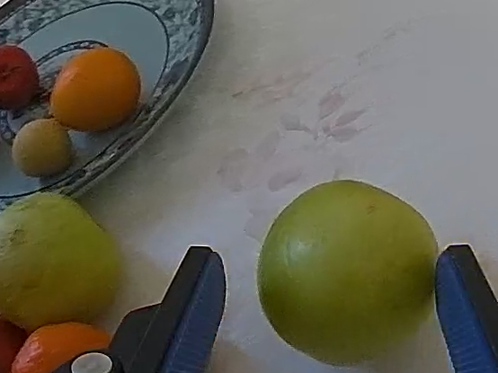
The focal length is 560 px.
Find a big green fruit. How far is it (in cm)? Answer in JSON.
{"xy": [349, 258], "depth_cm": 11.5}
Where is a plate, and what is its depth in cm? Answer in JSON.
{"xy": [144, 6], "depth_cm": 26.5}
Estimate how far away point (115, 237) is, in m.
0.184
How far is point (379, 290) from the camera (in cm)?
11.3
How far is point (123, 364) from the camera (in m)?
0.079
